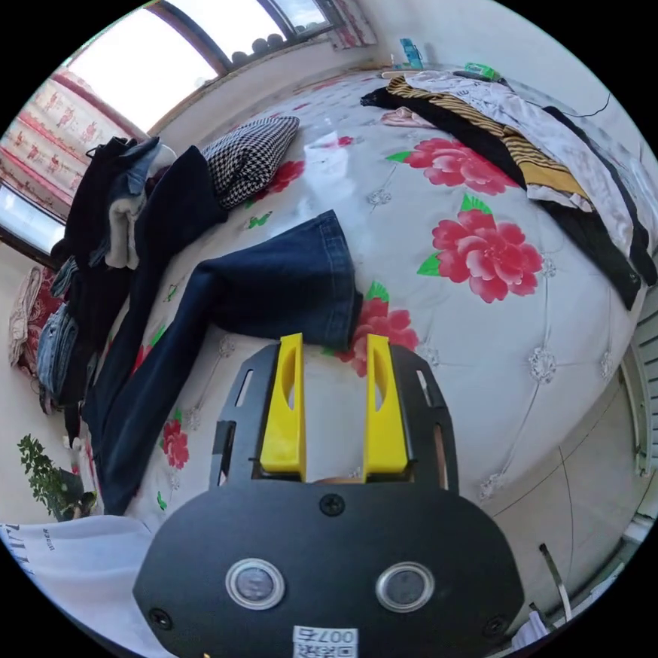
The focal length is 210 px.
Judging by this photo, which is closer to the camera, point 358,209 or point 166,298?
point 358,209

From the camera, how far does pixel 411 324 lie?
7.44 inches

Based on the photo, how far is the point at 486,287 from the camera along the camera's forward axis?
172 millimetres

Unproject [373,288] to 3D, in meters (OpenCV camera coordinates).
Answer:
(0.046, -0.042, 0.215)

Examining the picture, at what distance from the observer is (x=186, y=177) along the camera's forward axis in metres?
0.29

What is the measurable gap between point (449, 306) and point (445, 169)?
234 mm

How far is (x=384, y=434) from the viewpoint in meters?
0.07

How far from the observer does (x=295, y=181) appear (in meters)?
0.34

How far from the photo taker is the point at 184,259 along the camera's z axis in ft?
1.32

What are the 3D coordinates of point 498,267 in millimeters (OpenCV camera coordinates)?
(174, -65, 172)

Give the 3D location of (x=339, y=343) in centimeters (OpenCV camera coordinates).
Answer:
(1.0, 1.4, 20.1)

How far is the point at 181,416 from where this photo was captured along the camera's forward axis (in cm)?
25.1

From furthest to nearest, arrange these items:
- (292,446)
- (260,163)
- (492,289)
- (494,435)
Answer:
(260,163)
(492,289)
(494,435)
(292,446)

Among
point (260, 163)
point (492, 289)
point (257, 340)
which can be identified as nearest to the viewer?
point (492, 289)

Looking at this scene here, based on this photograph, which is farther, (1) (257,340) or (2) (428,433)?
(1) (257,340)

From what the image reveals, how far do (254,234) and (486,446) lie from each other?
0.41 metres

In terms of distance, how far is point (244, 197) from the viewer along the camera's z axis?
36.5 cm

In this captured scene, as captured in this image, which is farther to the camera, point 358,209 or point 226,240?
point 226,240

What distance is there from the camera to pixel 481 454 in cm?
12.8

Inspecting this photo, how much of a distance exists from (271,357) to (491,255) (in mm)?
234

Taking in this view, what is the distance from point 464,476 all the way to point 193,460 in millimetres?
322

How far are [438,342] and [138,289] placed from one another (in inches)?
22.36

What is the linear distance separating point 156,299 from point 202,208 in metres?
0.24
